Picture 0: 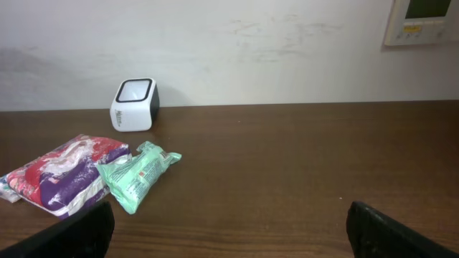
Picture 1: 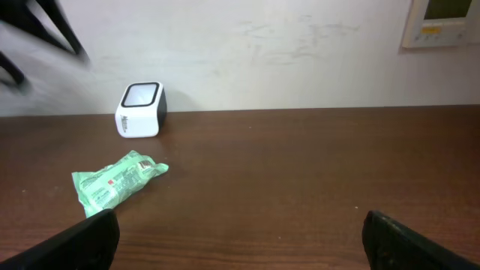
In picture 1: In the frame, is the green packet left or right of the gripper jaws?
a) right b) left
b
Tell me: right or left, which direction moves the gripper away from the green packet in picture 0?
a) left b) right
b
